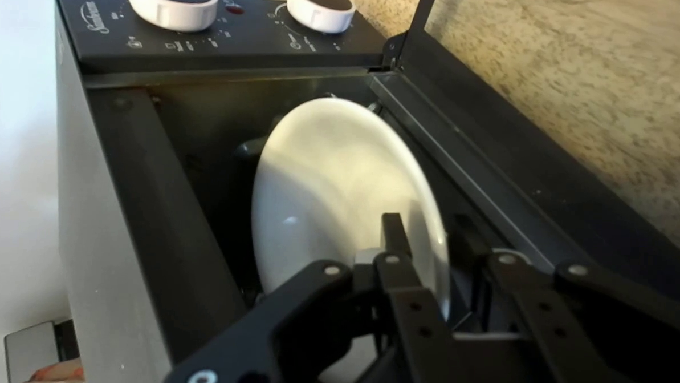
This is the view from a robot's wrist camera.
Which of the round glossy white bowl @ (333, 182) or the spot at (69, 248) is the shorter distance from the camera? Format: JSON Answer: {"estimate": "round glossy white bowl @ (333, 182)"}
I need to know which of the spot at (564, 7) and the spot at (472, 225) is farther from the camera. Format: JSON Answer: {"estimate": "spot at (564, 7)"}
Of the spot at (285, 232) and the spot at (70, 45), which one is farther from the camera? Format: JSON Answer: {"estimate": "spot at (285, 232)"}
i need the depth for the spot at (204, 100)
Use metres. Format: JSON Answer: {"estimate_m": 0.215}
How far does the spot at (513, 75) lie from the point of view of this shot? Use metres. Format: JSON Answer: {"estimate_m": 0.239}
